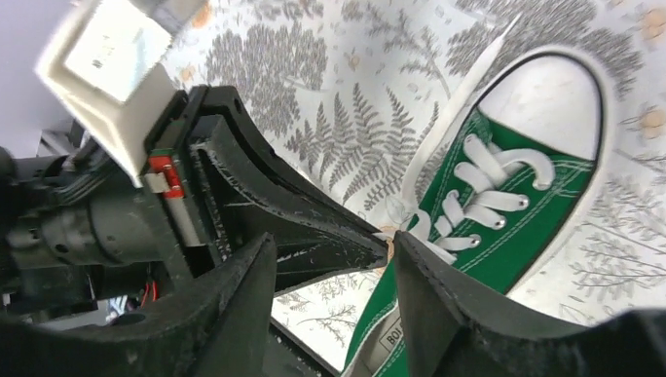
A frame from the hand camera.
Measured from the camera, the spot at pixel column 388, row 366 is two hundred seventy millimetres away.
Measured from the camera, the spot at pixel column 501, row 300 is eighty-seven millimetres away.
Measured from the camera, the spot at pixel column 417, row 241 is one hundred thirty-two millimetres away.
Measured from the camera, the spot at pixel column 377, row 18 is three hundred forty-three millimetres away.
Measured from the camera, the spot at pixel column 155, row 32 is one hundred thirty-four millimetres away.
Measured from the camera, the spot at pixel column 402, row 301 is one hundred twenty-seven millimetres away.
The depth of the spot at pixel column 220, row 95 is one hundred ninety-two millimetres.
